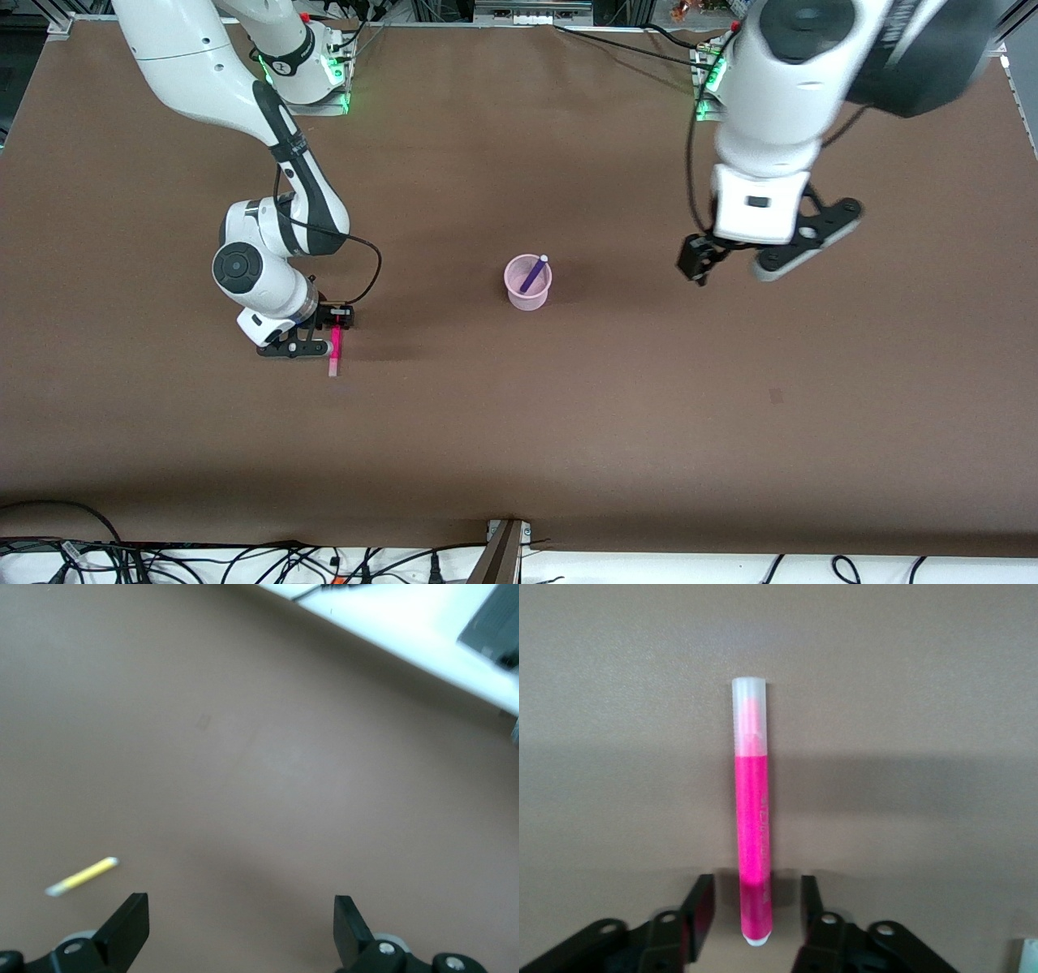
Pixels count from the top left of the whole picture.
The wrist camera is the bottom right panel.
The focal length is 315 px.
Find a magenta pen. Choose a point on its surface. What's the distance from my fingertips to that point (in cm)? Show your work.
Where the fingertips would meet: pixel (760, 894), depth: about 16.4 cm
Magenta pen: pixel (750, 819), depth: about 14.7 cm
Forward = object depth - fingertip depth = 14.7 - 16.4 = -1.7 cm
Right of the fingertips: about -0.3 cm
Down from the fingertips: about -4.1 cm
Distance = sqrt(forward^2 + right^2 + down^2) = sqrt((-1.7)^2 + (-0.3)^2 + (-4.1)^2) = 4.4 cm
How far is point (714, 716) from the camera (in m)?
0.153
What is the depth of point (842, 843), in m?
0.162
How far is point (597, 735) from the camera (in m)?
0.155
